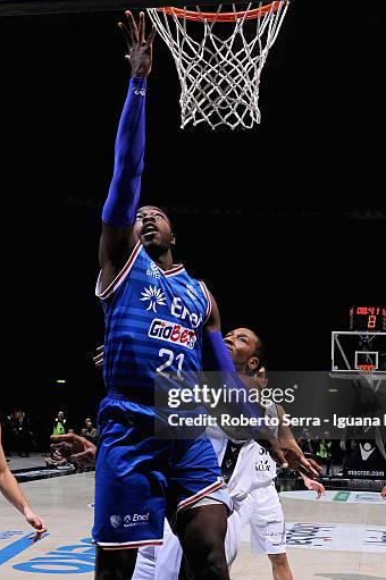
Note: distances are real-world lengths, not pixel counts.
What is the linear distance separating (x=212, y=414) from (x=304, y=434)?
18.6 m

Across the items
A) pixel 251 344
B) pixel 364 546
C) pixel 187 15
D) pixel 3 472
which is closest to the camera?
pixel 3 472

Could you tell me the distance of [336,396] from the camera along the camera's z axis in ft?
83.4

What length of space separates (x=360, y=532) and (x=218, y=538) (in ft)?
26.1

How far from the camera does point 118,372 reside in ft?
10.5

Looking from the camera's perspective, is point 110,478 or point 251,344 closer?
point 110,478

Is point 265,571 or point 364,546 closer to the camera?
point 265,571

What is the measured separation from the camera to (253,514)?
5.92m

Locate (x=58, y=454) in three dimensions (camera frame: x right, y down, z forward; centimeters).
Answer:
(-52, 64, 338)

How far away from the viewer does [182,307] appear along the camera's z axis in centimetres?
331

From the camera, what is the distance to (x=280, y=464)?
3.61 meters

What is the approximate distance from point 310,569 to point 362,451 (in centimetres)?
1194

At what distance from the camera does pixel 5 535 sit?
31.6 ft

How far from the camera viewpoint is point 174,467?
3.12 meters

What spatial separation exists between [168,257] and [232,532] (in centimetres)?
183

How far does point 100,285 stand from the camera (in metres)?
3.23

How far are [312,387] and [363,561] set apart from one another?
61.9 ft

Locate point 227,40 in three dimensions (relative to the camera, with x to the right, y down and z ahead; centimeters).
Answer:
(30, -216, 749)

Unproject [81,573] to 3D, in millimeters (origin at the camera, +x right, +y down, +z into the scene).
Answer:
(-944, 2397, 7324)

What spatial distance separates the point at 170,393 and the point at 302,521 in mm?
8732

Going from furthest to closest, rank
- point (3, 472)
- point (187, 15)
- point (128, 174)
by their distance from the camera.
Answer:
point (187, 15)
point (3, 472)
point (128, 174)

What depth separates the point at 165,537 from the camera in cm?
433

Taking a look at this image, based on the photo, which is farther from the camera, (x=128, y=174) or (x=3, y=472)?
(x=3, y=472)
